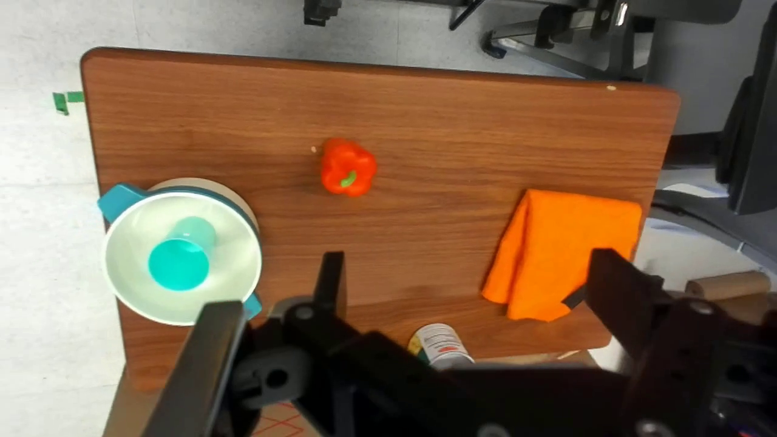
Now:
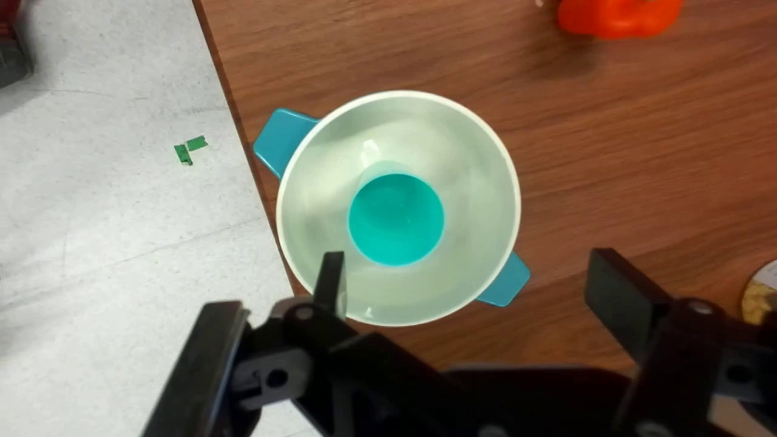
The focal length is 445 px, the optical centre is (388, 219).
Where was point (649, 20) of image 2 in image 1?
[348, 191]
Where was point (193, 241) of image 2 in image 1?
[50, 186]
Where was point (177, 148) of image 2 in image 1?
[55, 95]
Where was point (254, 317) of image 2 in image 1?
[97, 270]
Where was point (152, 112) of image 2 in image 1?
[36, 54]
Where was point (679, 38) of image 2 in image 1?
[392, 190]
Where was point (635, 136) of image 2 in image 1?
[359, 237]
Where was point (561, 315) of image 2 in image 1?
hidden
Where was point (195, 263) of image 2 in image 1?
[47, 207]
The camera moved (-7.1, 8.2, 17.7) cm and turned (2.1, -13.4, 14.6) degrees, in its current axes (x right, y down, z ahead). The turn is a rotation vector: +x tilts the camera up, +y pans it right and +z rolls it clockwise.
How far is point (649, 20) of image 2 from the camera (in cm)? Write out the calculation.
Same point in image 1: (348, 191)
Lens distortion: small
Without the rotation = (348, 191) rotated by (-2.1, 13.4, -14.6) degrees = (448, 205)
Disparity in x = 448 - 649 = -201 px
Pixels from centre = 448 - 388 = 60 px
Depth = (focal length * move right - pixels from centre * move ahead) / disparity = (445 * (-7.1) - 60 * 17.7) / (-201) = (-3159.5 - 1062) / (-201) = -4221.5 / (-201) = 21.0 cm
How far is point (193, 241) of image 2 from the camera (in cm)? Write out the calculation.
Same point in image 1: (50, 186)
Lens distortion: small
Without the rotation = (50, 186) rotated by (-2.1, 13.4, -14.6) degrees = (195, 268)
Disparity in y = 268 - 241 = 27 px
Pixels from centre = 268 - 219 = 49 px
Depth = (focal length * move down - pixels from centre * move ahead) / disparity = (445 * 8.2 - 49 * 17.7) / 27 = (3649 - 867.3) / 27 = 2781.7 / 27 = 103.0 cm
